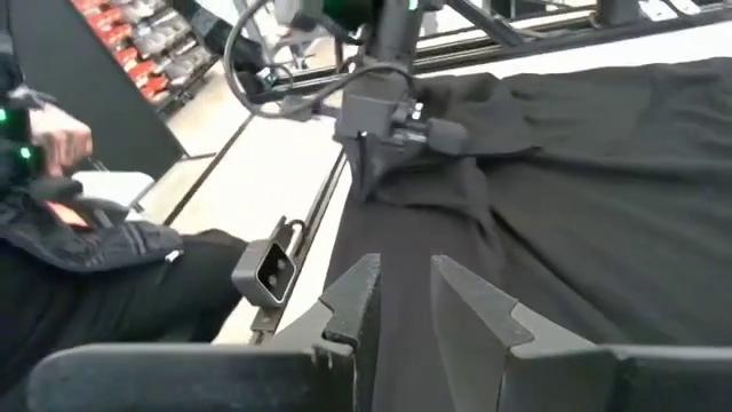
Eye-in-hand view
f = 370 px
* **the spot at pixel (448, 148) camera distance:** 14 in.
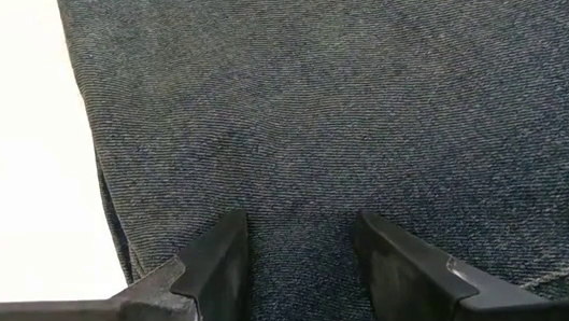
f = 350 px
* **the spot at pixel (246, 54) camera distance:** 5 in.
